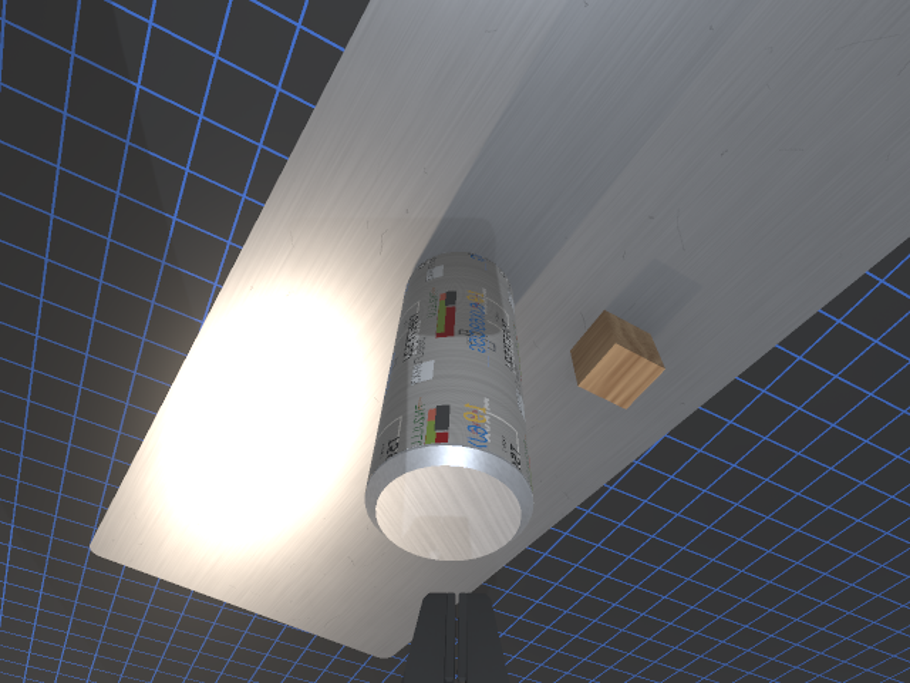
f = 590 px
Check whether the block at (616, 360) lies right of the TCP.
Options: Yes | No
Yes
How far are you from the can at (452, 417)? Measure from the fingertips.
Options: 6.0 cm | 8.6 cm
6.0 cm
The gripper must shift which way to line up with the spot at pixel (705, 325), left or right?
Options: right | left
right
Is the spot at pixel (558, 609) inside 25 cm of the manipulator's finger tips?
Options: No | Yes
No
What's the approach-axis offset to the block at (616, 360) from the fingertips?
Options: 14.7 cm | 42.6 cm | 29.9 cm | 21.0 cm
14.7 cm
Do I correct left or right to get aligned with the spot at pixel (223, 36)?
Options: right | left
left
